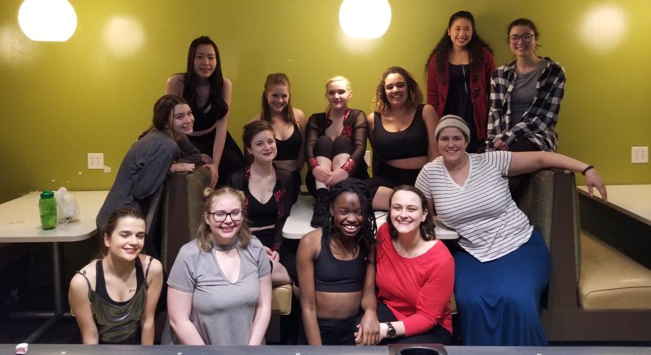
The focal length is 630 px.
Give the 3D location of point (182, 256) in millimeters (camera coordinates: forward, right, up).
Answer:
(2660, -607, -336)

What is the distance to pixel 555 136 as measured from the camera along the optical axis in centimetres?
375

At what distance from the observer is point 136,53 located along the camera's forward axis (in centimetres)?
432

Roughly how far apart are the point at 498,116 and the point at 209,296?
2.11m

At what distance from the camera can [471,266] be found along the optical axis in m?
3.10

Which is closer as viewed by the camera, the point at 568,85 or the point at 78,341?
the point at 78,341

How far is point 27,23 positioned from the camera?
3.61 metres

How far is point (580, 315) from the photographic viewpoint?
3.10 m

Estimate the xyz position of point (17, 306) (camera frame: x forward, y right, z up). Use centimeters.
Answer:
(407, -200, -84)

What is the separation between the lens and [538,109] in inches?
144

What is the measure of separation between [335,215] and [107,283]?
1.03 metres

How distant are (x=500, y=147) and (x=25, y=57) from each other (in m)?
3.21

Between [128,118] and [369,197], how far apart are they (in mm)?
2241

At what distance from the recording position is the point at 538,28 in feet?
14.1

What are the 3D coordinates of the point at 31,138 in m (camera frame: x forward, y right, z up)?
(4.37, -2.05, 0.27)

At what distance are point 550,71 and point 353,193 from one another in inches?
62.2

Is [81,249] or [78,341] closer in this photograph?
[78,341]

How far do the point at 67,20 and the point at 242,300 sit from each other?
2.11 meters

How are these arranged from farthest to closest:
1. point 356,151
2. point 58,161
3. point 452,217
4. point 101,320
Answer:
point 58,161
point 356,151
point 452,217
point 101,320

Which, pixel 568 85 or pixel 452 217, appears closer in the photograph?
pixel 452 217

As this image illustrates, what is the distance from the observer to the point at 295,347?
1.54 m

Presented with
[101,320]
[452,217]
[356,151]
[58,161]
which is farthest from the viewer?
[58,161]

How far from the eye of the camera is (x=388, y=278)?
2883 millimetres
